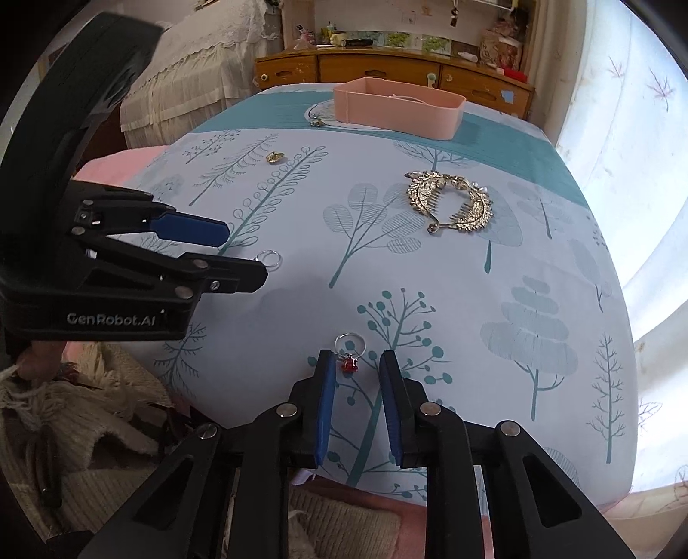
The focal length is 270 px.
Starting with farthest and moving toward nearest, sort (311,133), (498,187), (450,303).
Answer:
(311,133) > (498,187) > (450,303)

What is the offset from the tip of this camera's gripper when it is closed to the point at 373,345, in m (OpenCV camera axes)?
(0.009, -0.010, 0.009)

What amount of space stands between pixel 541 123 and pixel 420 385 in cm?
111.3

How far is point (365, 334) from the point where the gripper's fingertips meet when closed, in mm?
21

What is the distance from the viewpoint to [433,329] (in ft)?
0.469

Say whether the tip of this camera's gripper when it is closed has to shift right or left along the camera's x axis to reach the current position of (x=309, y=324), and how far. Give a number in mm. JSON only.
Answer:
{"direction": "left", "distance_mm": 27}

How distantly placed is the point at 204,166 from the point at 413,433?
0.349 m

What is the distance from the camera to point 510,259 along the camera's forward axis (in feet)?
0.561

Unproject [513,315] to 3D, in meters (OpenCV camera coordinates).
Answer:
(0.100, 0.012, 0.146)

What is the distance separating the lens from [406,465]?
65 mm

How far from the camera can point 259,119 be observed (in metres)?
0.347

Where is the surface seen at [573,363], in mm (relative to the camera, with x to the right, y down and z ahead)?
(143, 44, 125)

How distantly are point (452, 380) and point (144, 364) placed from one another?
18.9cm

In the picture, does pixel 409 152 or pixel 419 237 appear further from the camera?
pixel 409 152

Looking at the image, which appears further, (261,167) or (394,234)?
(261,167)

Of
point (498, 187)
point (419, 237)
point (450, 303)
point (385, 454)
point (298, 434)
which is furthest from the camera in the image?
point (498, 187)

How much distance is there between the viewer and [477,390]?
0.402 feet

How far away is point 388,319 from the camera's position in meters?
0.147

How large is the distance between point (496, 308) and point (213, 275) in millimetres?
161

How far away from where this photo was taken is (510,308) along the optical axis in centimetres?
14.9

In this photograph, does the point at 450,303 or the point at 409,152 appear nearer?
the point at 450,303

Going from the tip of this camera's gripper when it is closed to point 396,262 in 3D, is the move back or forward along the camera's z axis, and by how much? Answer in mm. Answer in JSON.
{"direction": "forward", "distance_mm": 40}

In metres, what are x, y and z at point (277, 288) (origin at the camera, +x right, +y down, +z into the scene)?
(-0.049, -0.005, 0.159)

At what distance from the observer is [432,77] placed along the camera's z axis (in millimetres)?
686

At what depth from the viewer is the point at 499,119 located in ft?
1.241

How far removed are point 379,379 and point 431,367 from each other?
0.029m

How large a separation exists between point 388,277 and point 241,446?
126 millimetres
